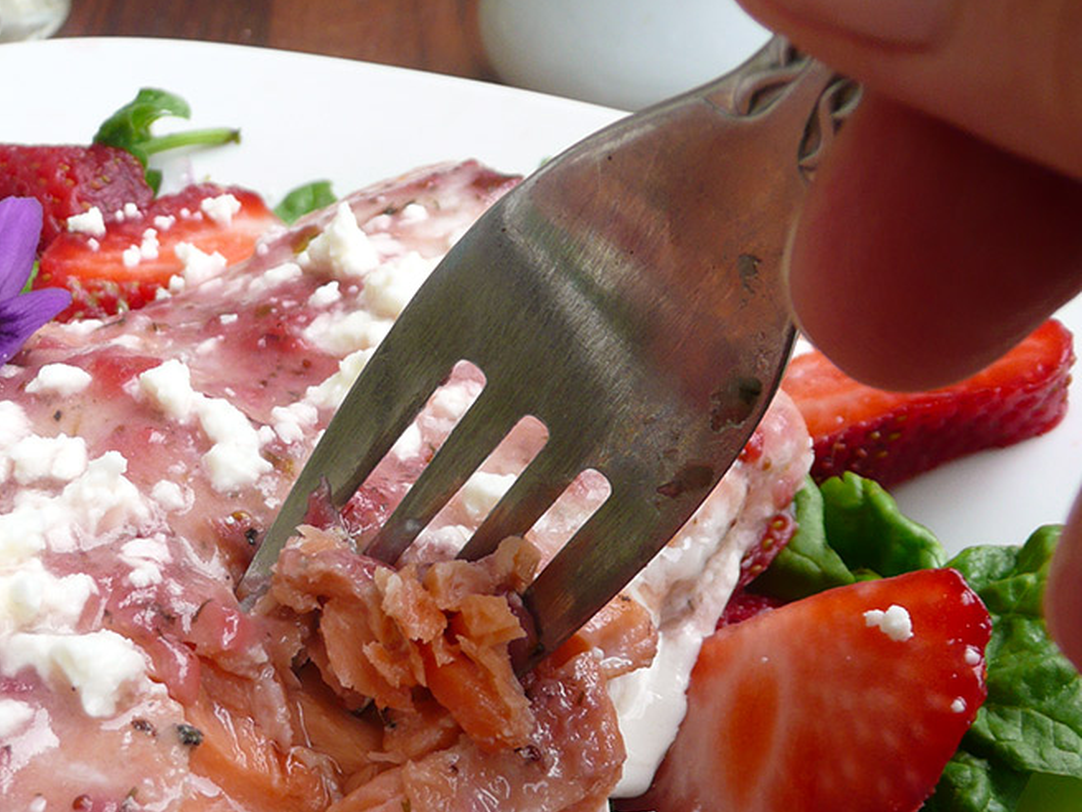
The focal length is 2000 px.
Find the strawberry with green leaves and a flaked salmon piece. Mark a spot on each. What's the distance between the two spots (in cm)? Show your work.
Strawberry with green leaves: at (812, 748), depth ≈ 16.8 cm
Flaked salmon piece: at (414, 629), depth ≈ 15.0 cm
Offset across the image ≈ 3.5 cm
Depth offset = 16.8 - 15.0 = 1.8 cm
Straight-line distance = √(offset across the image² + depth offset²) = √(3.5² + 1.8²) = 3.9 cm
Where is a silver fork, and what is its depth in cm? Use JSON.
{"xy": [601, 330], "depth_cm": 14.1}
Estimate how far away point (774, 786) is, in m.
0.170
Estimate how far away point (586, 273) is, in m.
0.141
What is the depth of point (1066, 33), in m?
0.097
